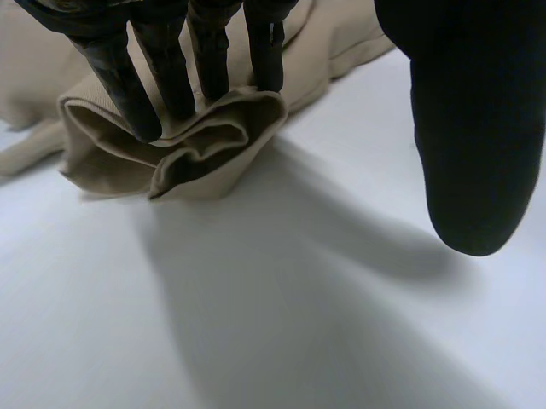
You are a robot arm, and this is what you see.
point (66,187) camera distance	16.1 in.
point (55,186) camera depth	16.2 in.
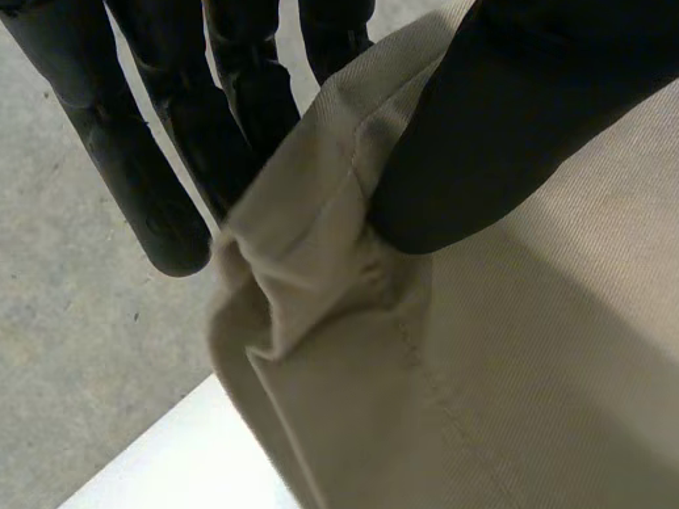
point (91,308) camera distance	20.0 in.
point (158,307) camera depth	21.0 in.
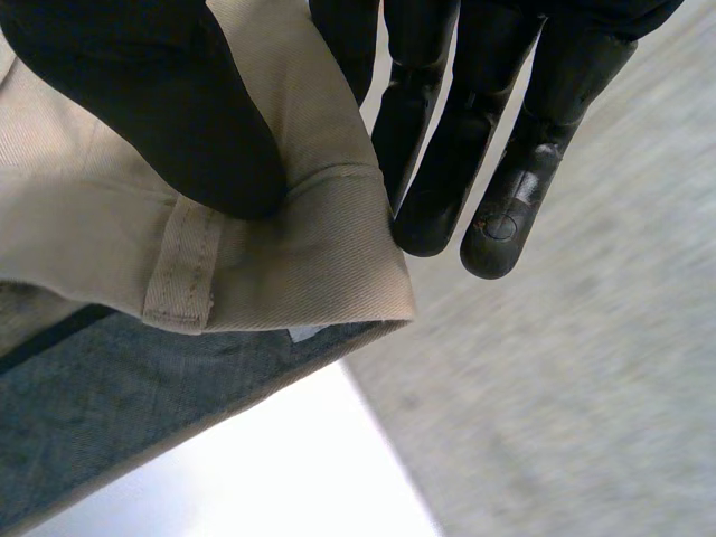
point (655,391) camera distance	22.8 in.
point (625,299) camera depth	23.7 in.
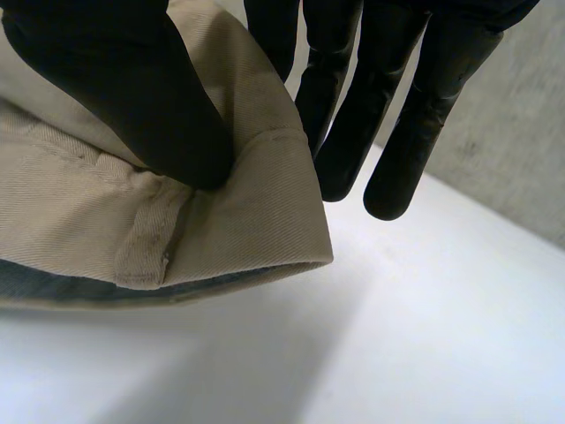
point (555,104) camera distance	20.0 in.
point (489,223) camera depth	20.9 in.
